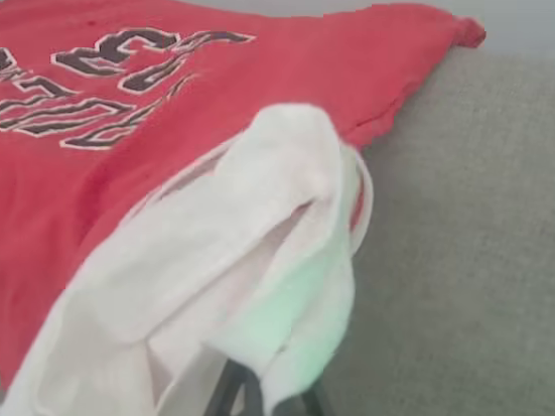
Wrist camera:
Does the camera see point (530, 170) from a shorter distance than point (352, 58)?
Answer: yes
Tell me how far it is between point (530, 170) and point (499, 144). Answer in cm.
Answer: Just about 2.1cm.
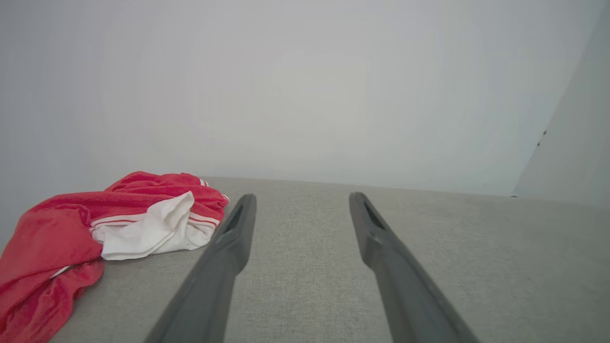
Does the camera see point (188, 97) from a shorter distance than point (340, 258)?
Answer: no
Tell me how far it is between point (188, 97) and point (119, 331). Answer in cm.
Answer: Just about 47.0cm.
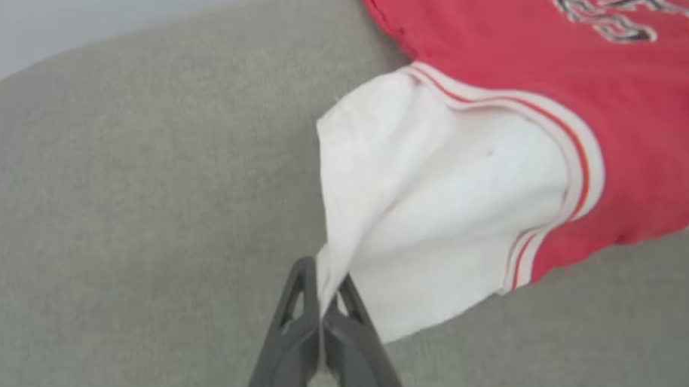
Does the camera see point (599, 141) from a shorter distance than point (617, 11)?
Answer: yes
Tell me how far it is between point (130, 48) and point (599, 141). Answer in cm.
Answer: Just about 33.7cm.
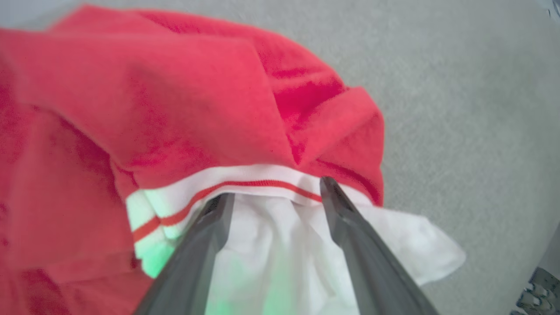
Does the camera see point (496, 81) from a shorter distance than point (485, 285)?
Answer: no
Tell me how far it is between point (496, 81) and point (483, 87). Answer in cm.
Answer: Just about 2.9cm.
